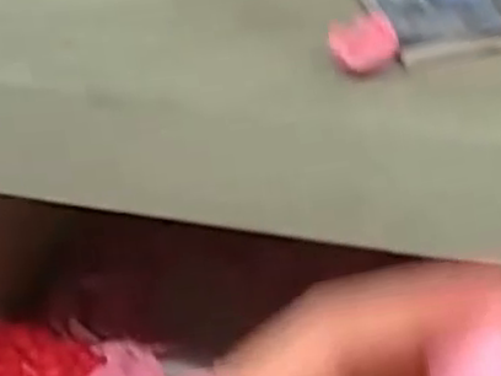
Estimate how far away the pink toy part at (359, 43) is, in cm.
37.9
